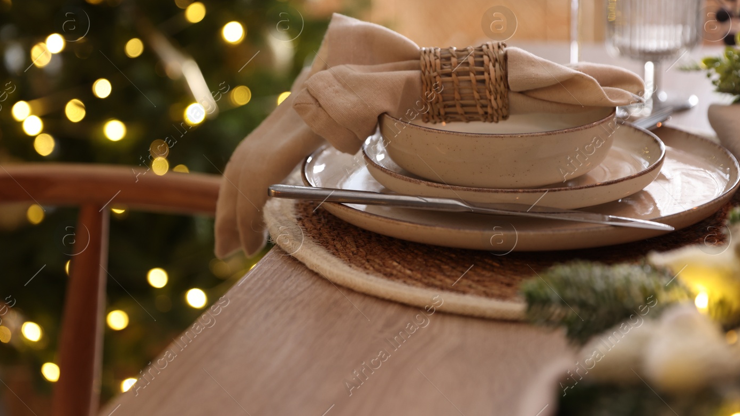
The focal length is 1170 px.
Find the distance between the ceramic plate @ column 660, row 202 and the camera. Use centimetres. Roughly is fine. about 78 cm
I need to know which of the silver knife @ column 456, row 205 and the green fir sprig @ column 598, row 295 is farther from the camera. the silver knife
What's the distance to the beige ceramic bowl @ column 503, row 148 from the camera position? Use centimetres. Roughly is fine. about 76 cm
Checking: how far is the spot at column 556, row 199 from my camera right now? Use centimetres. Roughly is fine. about 75 cm
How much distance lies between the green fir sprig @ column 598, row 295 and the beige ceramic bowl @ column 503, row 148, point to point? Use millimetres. about 195 mm
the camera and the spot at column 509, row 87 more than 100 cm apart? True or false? false
